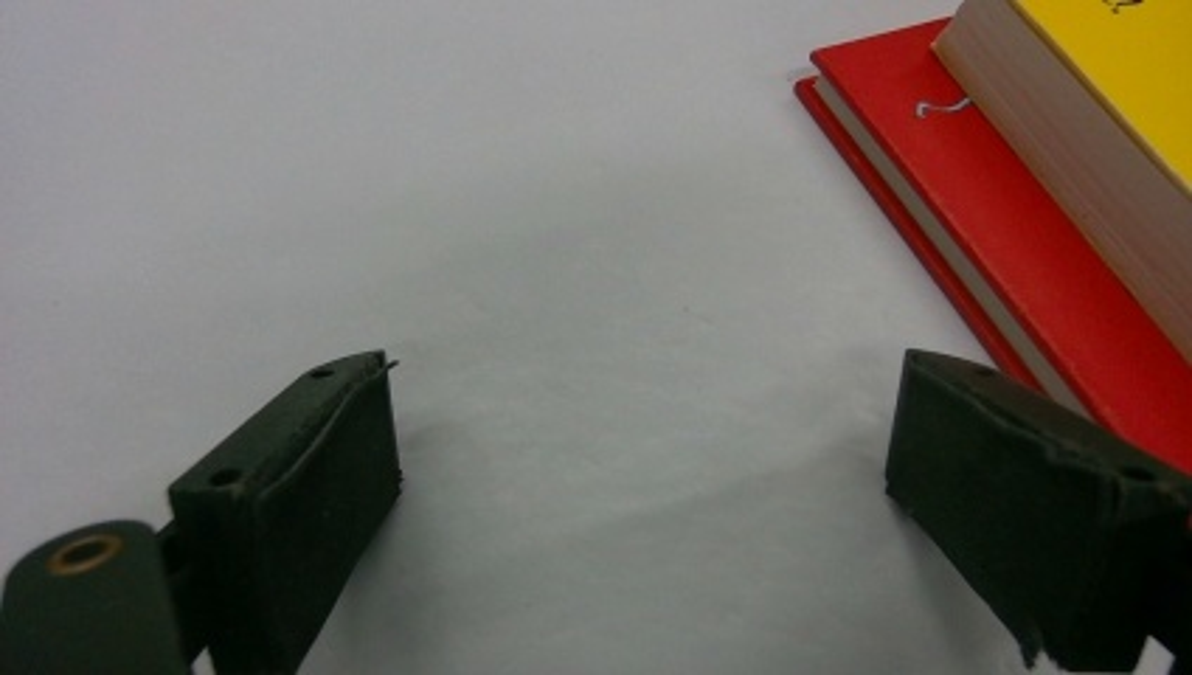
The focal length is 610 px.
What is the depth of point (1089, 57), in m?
0.104
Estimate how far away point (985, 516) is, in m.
0.069
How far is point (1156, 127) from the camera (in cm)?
9.7
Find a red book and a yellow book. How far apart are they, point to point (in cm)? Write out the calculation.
Red book: pixel (1061, 324), depth ≈ 10.1 cm
Yellow book: pixel (1120, 37), depth ≈ 10.6 cm
Difference across the image ≈ 5.2 cm
Depth difference = 10.6 − 10.1 = 0.5 cm
Straight-line distance = √(difference across the image² + depth difference²) = √(5.2² + 0.5²) = 5.2 cm
